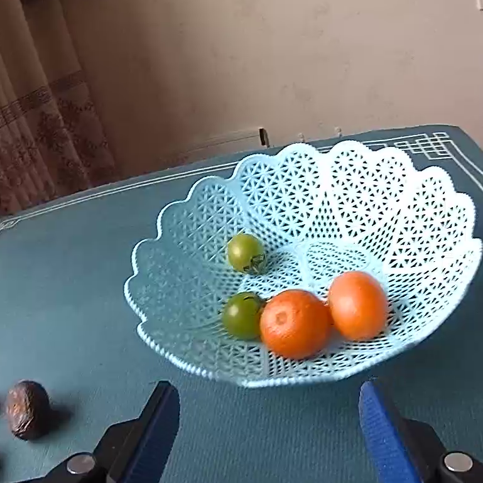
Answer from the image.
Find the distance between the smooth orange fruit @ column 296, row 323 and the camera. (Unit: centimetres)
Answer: 20.8 centimetres
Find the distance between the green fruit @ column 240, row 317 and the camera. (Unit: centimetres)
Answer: 23.2 centimetres
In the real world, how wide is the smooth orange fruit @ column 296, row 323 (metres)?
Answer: 0.039 metres
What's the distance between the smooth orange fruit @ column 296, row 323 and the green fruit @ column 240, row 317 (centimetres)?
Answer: 4.0 centimetres
